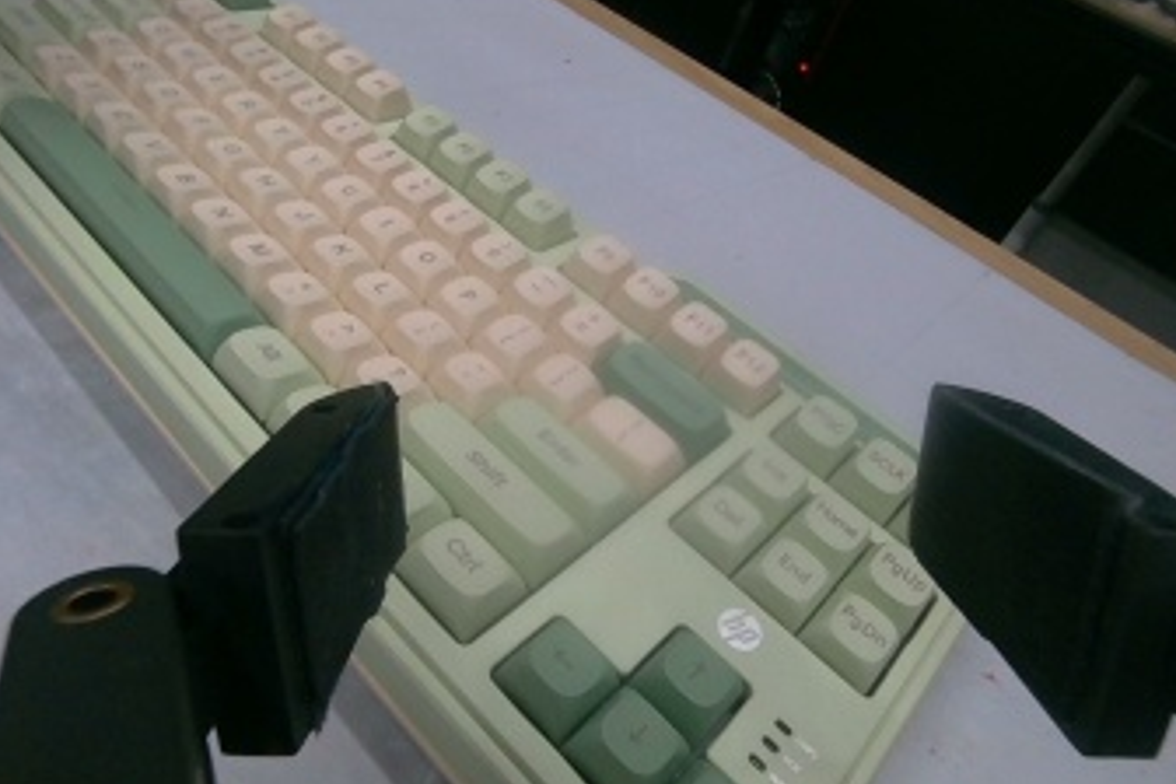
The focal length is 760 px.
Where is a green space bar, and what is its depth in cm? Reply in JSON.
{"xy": [208, 313], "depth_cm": 18.3}
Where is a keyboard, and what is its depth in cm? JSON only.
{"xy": [656, 638], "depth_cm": 15.9}
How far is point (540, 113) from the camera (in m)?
0.389
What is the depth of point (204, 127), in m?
0.235
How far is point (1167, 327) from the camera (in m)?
1.438
